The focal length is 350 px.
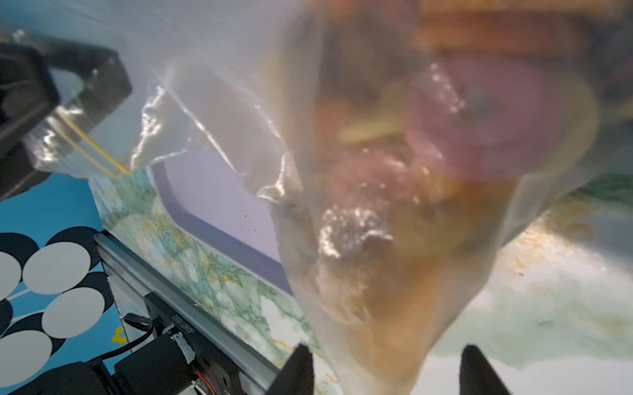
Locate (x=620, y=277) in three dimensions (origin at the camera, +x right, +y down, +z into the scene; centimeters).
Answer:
(10.9, 2.7, 11.0)

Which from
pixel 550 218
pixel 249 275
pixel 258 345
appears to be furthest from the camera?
pixel 258 345

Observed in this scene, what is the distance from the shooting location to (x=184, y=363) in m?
0.460

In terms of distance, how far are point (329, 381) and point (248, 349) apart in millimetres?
126

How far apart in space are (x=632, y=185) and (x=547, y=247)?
0.121ft

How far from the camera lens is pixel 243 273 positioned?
0.325m

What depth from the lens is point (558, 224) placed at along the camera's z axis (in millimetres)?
120

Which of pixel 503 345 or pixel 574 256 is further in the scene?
pixel 503 345

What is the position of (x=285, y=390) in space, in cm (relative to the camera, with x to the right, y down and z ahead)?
(-0.6, 3.9, 8.0)

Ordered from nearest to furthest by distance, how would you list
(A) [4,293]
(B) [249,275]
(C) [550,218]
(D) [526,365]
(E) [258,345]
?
(C) [550,218] < (D) [526,365] < (B) [249,275] < (E) [258,345] < (A) [4,293]

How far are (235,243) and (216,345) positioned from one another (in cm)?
16.4

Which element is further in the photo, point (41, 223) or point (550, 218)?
point (41, 223)

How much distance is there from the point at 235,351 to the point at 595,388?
0.333 m

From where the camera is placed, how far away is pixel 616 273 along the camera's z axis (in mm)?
110

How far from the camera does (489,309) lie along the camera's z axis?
15.3cm

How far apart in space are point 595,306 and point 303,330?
206mm

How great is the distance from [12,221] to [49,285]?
0.106 metres

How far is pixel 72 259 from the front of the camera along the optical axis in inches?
24.81

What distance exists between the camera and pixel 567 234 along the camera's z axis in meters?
0.119

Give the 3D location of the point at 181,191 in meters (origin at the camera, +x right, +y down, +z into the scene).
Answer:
(-0.128, -0.008, 0.372)

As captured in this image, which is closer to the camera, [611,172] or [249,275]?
[611,172]

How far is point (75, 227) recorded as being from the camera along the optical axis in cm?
62.2

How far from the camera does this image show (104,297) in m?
0.674
